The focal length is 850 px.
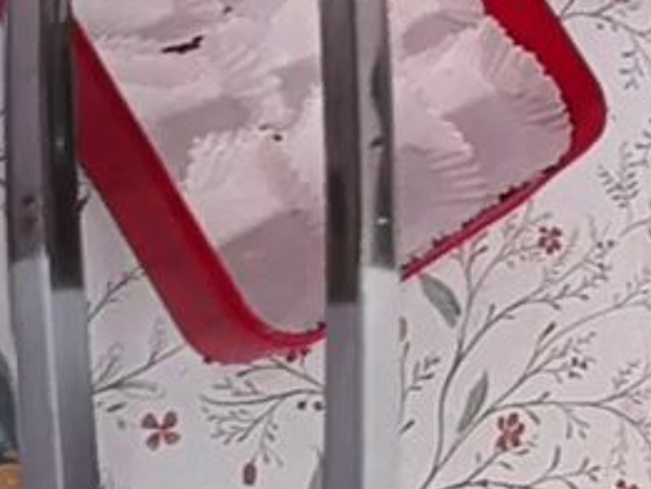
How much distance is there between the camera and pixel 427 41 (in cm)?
34.1

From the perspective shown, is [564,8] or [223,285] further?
[564,8]

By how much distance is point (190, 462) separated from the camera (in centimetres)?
28.6

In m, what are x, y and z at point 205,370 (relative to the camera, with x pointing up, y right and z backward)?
(-0.045, -0.042, -0.296)

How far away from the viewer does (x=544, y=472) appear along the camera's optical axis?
0.346m

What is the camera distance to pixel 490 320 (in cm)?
35.1

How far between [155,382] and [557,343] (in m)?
0.177

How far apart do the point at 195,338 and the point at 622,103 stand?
0.846 ft

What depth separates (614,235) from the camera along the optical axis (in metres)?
0.392

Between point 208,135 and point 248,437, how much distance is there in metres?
0.107

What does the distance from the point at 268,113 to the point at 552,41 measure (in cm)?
12.4

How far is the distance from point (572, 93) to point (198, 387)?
191 mm

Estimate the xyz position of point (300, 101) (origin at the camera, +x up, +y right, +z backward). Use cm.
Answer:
(5.3, -0.9, -31.0)

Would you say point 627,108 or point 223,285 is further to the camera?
point 627,108

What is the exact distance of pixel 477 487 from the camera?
1.088 feet

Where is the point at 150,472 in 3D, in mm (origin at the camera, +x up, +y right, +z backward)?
(-78, -59, -279)

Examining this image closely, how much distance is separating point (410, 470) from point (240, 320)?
114 mm

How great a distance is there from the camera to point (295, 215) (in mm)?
304

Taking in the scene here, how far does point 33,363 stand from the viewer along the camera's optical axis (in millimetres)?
62

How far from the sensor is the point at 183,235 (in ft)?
0.810
